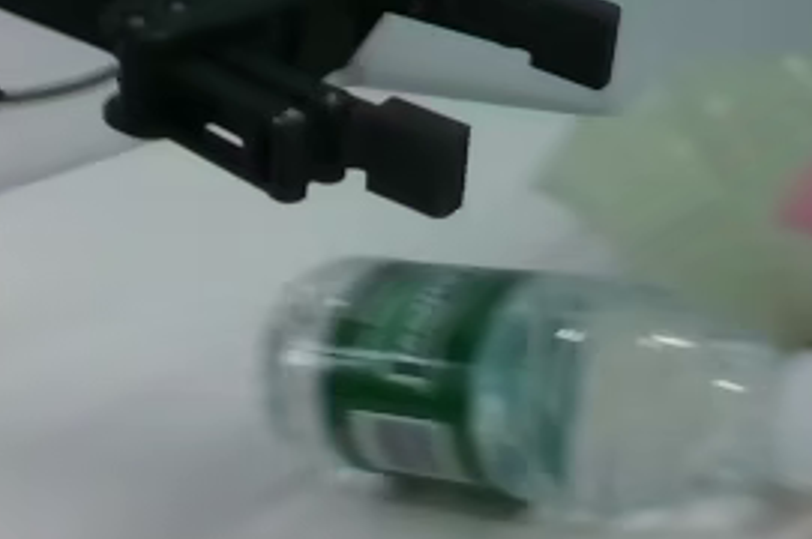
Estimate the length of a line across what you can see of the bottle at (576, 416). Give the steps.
Real size ≈ 5.8 cm
Endpoints: (565, 513), (593, 281)
Size in pixels = √((593 - 565)² + (513 - 281)²) = 234 px
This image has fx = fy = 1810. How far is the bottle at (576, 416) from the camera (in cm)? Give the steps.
Distance from the camera = focal length × real size / size in pixels = 1810 × 5.8 / 234 = 44.9 cm
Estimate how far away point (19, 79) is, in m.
0.92
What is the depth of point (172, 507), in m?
0.52
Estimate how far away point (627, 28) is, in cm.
83.2
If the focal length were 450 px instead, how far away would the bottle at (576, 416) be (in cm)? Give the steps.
Distance from the camera = focal length × real size / size in pixels = 450 × 5.8 / 234 = 11.2 cm
